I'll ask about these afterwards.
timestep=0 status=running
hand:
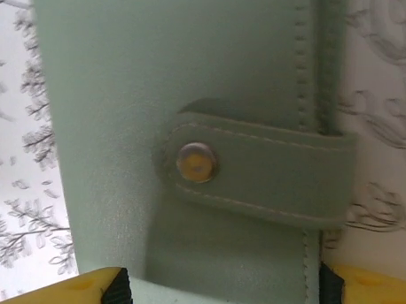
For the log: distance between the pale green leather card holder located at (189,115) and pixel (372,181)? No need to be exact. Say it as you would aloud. Five centimetres
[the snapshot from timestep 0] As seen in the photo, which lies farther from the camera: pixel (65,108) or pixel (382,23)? Pixel (65,108)
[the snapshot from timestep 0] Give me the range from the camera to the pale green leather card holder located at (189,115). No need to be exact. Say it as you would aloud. Eight centimetres
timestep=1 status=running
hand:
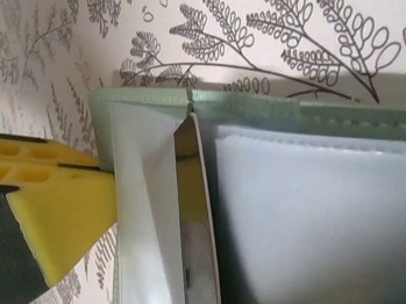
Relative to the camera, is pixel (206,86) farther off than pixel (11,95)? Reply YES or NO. NO
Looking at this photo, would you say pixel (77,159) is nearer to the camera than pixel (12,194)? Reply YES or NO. NO
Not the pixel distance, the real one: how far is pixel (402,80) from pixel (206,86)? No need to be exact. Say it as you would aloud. Five centimetres
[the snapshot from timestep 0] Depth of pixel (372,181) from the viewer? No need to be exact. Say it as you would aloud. Eight centimetres
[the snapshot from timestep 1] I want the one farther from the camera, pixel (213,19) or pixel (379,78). Pixel (213,19)
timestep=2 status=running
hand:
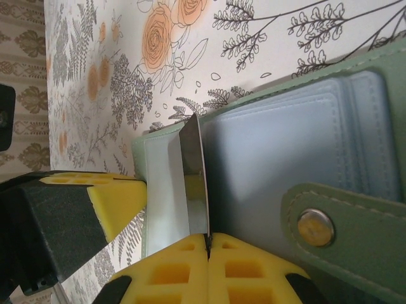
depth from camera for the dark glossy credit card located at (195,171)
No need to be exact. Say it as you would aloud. Ten centimetres
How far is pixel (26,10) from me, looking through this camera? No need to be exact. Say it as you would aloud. Sixty centimetres
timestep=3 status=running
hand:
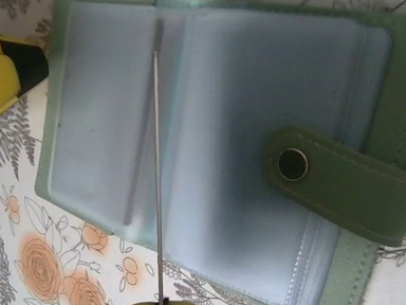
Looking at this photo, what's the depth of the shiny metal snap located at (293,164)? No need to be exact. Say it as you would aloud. Fourteen centimetres
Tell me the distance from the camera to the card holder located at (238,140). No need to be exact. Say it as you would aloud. Fifteen centimetres
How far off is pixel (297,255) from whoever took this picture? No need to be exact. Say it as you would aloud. Fifteen centimetres
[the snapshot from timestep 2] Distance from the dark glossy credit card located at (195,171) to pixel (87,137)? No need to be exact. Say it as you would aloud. Twenty-four centimetres
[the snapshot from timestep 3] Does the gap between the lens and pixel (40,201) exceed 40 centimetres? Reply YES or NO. NO
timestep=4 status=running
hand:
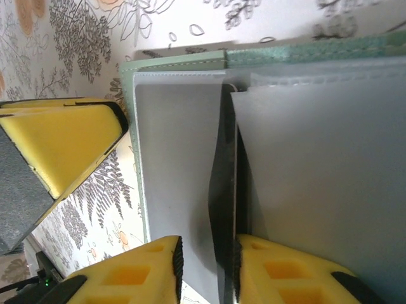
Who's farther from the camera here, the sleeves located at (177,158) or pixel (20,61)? Pixel (20,61)
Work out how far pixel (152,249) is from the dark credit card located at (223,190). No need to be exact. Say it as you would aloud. Three centimetres
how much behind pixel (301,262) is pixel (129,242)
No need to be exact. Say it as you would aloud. Ten centimetres
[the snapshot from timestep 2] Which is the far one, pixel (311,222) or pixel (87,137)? Pixel (87,137)
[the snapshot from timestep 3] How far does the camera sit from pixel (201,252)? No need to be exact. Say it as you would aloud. Seventeen centimetres
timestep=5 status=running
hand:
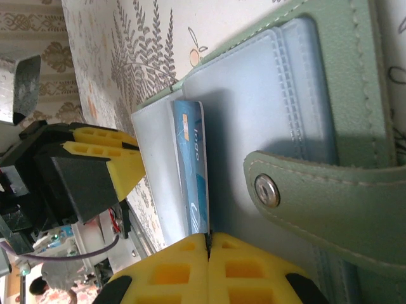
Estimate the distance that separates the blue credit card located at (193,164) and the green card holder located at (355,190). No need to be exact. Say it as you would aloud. Six centimetres
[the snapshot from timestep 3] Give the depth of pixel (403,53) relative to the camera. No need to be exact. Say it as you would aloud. Twelve centimetres
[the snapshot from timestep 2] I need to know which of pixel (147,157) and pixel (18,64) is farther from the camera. Pixel (18,64)
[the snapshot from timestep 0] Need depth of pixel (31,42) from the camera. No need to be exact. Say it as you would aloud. Eleven centimetres
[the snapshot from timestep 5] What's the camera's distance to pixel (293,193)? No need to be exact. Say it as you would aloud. Six centimetres
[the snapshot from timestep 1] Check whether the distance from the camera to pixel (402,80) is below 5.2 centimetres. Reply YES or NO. NO
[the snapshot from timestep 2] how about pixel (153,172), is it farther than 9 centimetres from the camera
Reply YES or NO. YES
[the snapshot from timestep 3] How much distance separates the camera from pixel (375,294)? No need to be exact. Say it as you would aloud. Thirteen centimetres
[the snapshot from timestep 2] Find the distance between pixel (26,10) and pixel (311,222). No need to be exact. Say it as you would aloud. Eighty centimetres
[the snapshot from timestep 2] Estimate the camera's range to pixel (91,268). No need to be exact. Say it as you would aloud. Thirty-one centimetres
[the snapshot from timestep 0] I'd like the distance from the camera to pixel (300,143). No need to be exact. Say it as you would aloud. Seven centimetres
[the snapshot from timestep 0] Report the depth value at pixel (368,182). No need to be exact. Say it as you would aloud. Eight centimetres
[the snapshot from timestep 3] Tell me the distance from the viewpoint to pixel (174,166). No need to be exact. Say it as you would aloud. Seventeen centimetres
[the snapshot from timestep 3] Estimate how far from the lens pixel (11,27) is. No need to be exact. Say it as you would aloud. Twenty-two centimetres
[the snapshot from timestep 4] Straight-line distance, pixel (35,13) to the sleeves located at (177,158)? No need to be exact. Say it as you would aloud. Nineteen centimetres
